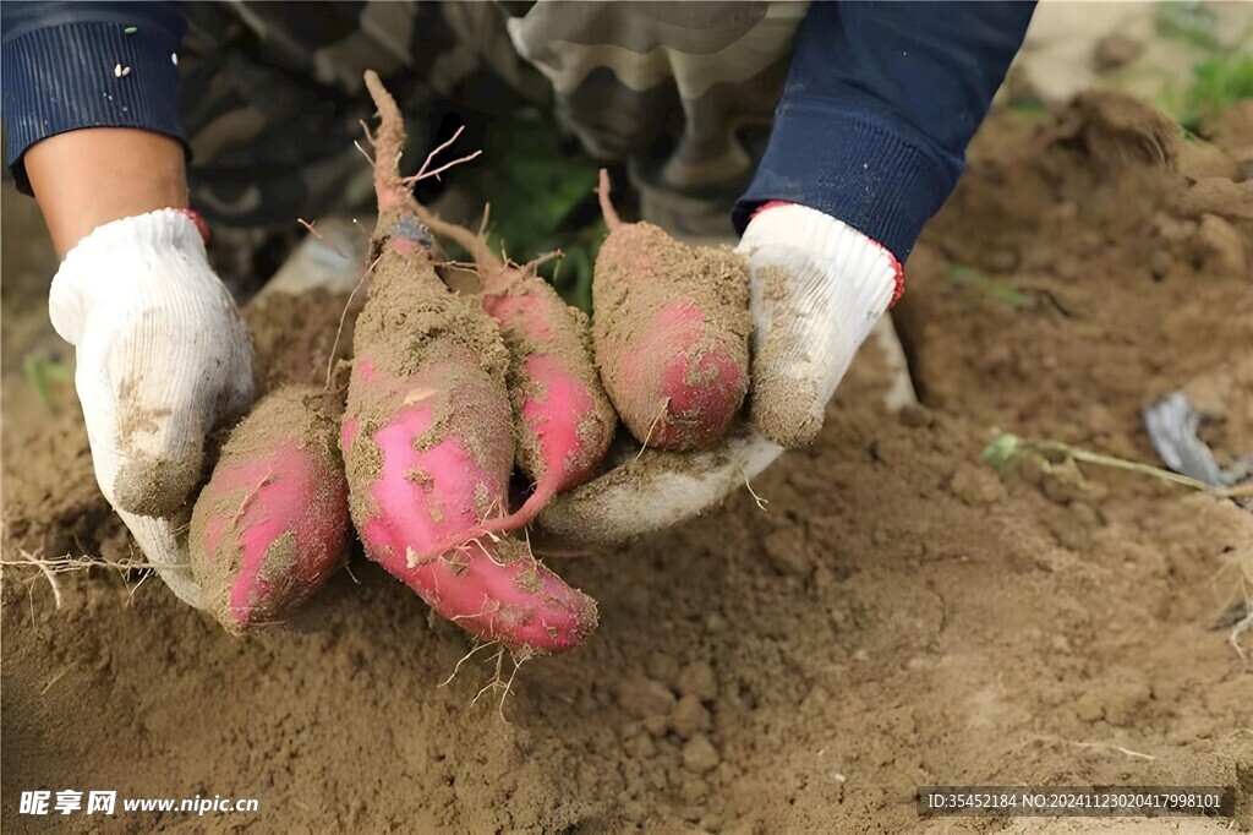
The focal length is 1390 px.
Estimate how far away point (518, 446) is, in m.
0.626
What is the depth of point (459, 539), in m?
0.574
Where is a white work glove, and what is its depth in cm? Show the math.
Pixel: (149, 364)
Edges: (142, 217), (179, 593)
Apparent span = √((179 − 142)² + (593 − 217)²) = 378 px
Real span ≈ 17.2 cm
Depth = focal length × real span / apparent span = 1390 × 17.2 / 378 = 63.2 cm
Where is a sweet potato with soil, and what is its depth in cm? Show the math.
Pixel: (441, 434)
Edges: (366, 72), (491, 639)
Apparent span = √((491 − 366)² + (639 − 72)²) = 581 px
Real span ≈ 24.8 cm
Depth = focal length × real span / apparent span = 1390 × 24.8 / 581 = 59.3 cm
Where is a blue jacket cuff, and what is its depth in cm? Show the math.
Pixel: (851, 174)
Edges: (766, 152), (946, 197)
Apparent span = √((946 − 766)² + (197 − 152)²) = 186 px
Real span ≈ 9.2 cm
Depth = focal length × real span / apparent span = 1390 × 9.2 / 186 = 68.8 cm
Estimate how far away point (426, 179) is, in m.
0.944
